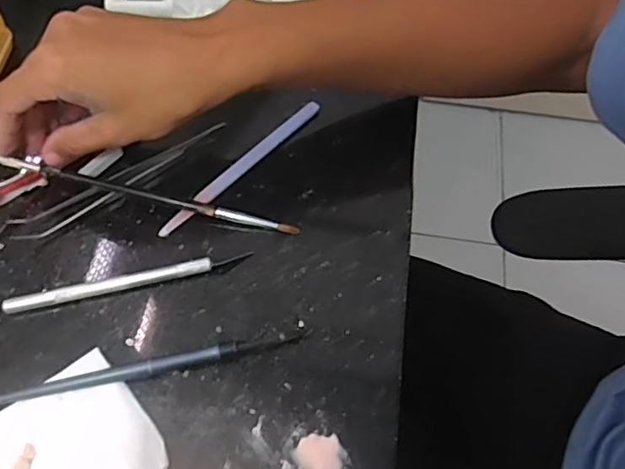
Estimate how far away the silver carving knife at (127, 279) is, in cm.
32.9
